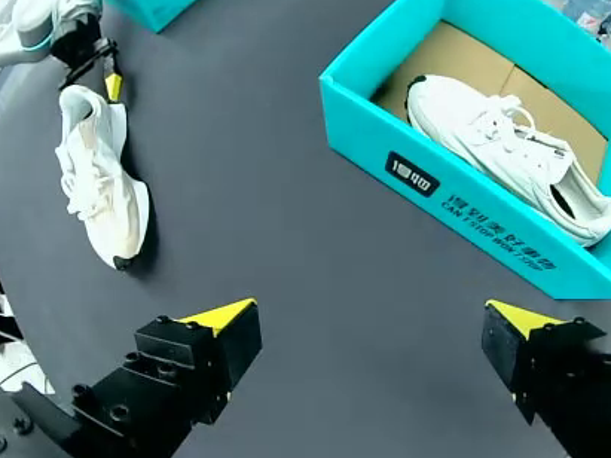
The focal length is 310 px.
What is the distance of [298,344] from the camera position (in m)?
0.349

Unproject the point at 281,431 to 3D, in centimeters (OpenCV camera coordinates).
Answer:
(-4.4, 25.4, 33.4)

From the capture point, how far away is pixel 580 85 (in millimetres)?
284

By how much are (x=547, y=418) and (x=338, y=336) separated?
299mm

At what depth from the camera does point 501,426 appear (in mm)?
290

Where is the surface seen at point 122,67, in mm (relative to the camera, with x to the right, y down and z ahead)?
(-372, -285, 469)

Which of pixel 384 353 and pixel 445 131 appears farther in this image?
pixel 384 353

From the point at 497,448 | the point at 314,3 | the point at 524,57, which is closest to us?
the point at 497,448

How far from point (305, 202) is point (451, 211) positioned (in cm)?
16.9

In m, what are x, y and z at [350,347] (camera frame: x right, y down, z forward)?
(0.046, 0.137, 0.340)

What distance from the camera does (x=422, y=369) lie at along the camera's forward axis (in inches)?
12.69

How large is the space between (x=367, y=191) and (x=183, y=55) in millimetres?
388

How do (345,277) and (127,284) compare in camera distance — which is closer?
(345,277)

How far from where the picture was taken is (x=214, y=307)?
1.211 feet

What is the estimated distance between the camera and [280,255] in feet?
1.207

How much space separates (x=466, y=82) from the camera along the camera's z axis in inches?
14.28

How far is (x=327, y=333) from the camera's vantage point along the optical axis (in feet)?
1.135

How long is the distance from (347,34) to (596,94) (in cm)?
40.1

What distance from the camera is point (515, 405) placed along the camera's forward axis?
292 mm

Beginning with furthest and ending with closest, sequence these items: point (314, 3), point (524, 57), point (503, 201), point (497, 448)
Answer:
1. point (314, 3)
2. point (524, 57)
3. point (497, 448)
4. point (503, 201)

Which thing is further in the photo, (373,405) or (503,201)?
(373,405)

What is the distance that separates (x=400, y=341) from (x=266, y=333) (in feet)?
0.507

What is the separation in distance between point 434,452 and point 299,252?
1.027ft
